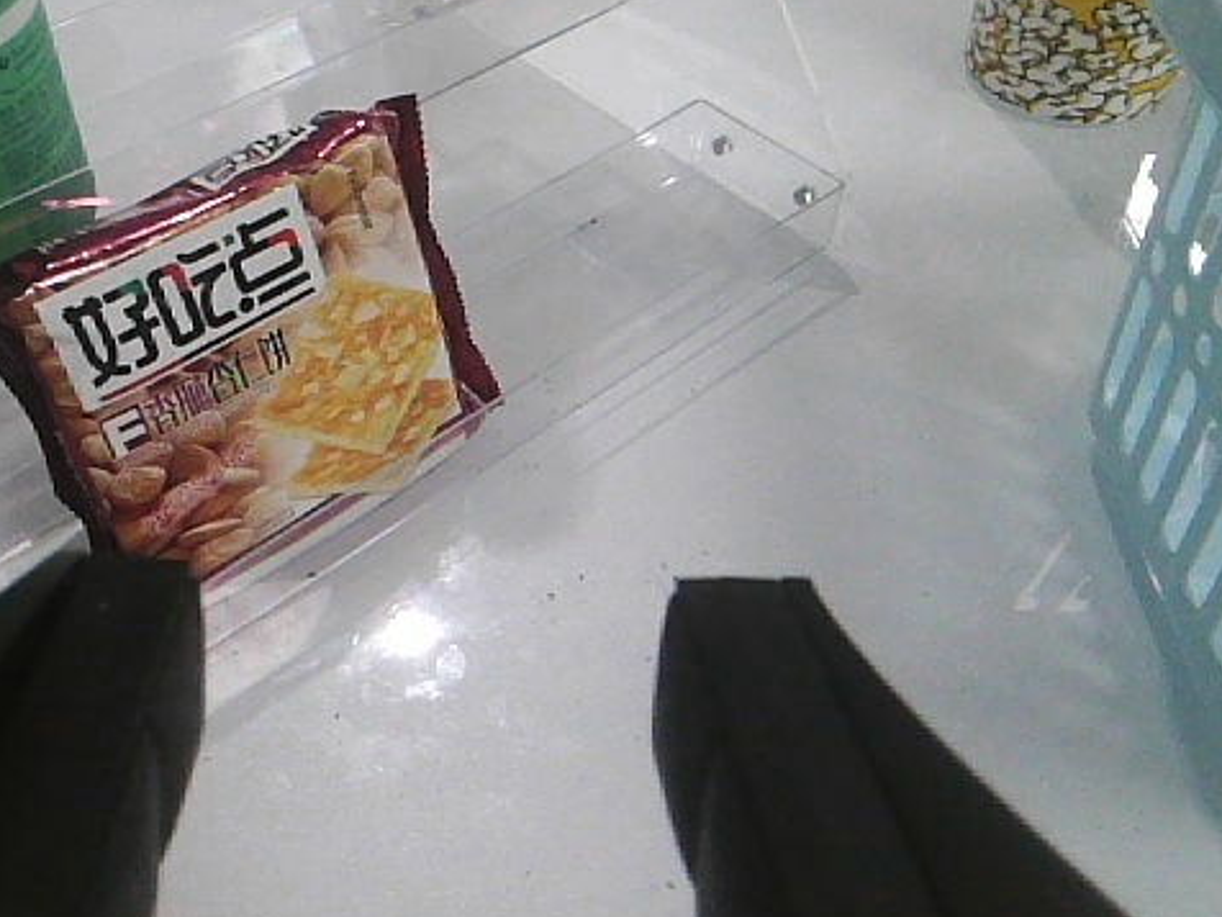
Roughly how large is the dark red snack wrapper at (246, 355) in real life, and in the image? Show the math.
True size: about 13.4 cm
Endpoints: (45, 454), (445, 259)
Size in the image = sqrt((445 - 45)^2 + (454 - 259)^2) = 445 px
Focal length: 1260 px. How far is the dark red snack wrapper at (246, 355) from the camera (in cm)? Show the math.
Depth = focal length * true size / size in the image = 1260 * 13.4 / 445 = 37.9 cm
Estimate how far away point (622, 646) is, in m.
0.39
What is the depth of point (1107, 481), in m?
0.42
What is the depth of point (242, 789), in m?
0.36
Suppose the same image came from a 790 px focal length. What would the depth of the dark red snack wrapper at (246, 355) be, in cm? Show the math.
Depth = focal length * true size / size in the image = 790 * 13.4 / 445 = 23.8 cm
